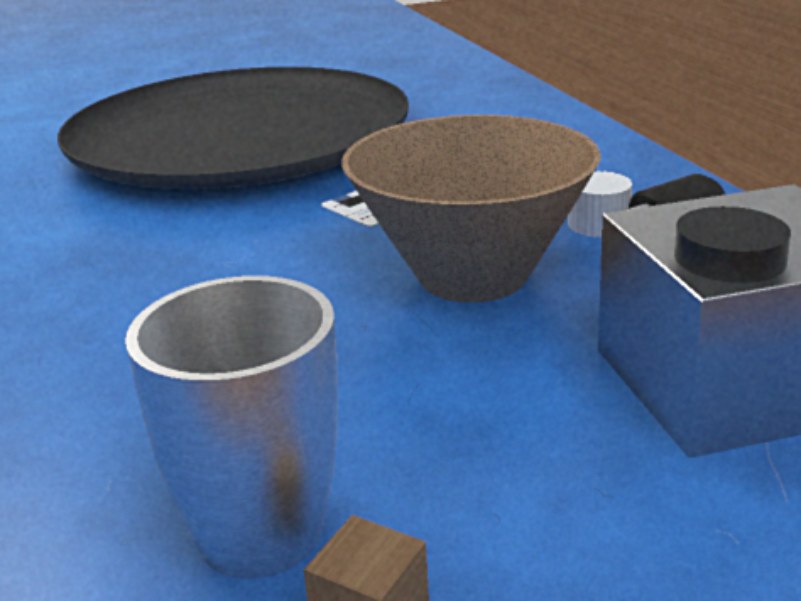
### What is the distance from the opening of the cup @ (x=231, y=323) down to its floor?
roughly 8.7 cm

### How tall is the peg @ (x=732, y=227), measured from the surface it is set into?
roughly 1.3 cm

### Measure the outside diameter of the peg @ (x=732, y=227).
roughly 4.3 cm

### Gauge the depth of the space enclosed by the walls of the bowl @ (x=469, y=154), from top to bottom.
roughly 7.1 cm

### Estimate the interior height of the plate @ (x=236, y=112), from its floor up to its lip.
roughly 2.2 cm

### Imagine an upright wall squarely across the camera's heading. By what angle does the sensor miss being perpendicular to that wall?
roughly 61°

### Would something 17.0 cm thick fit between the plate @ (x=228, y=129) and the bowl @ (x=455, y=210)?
no

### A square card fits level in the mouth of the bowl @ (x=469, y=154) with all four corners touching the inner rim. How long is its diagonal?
roughly 13.0 cm

